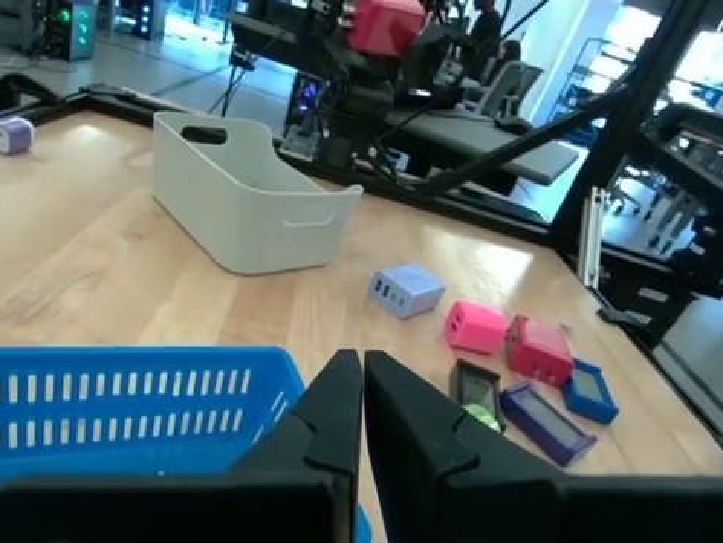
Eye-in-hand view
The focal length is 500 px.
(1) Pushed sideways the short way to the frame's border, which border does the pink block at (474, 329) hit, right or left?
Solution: right
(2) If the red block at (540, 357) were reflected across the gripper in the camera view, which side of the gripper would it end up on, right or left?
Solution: left
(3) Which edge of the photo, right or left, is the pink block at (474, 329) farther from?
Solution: left
